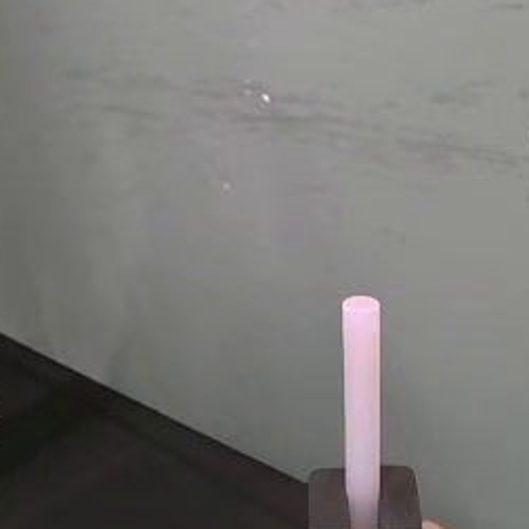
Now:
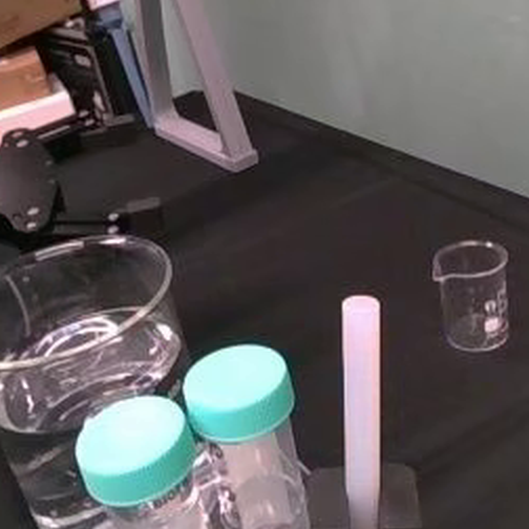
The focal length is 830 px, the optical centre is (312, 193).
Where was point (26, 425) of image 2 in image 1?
out of view
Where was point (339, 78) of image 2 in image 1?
[99, 280]
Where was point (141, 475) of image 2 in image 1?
out of view
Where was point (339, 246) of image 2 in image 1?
out of view
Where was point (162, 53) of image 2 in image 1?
out of view
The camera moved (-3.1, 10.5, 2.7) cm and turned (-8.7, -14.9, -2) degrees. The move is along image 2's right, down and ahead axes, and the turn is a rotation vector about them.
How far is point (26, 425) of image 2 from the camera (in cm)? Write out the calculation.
In image 1: out of view, so can't triangulate
Depth ≈ 31.9 cm
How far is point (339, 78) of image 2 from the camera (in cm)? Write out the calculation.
In image 1: (99, 280)
Lens distortion: small
With the camera's turn undone = (99, 280) rotated by (8.7, 14.9, 2) degrees = (319, 149)
Shift in y = 149 - 78 = 71 px
Pixels from centre = 149 - 193 = -44 px
Depth = (focal length × move down - pixels from centre × move ahead) / shift = (830 × 10.5 - (-44) × 2.7) / 71 = (8715 - (-118.8)) / 71 = 8833.8 / 71 = 124.4 cm
